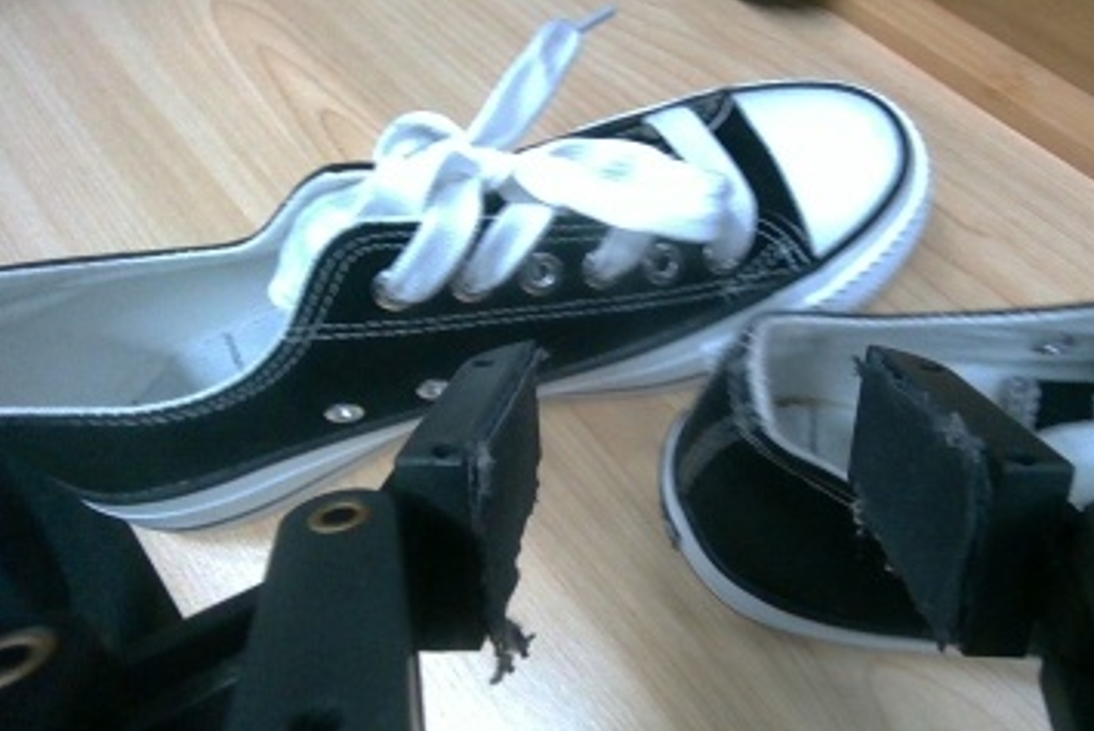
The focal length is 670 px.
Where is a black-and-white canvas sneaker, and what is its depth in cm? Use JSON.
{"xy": [448, 220], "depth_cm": 14.8}
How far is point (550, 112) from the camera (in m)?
0.251
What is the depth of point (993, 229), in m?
0.222
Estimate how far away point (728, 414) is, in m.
0.142
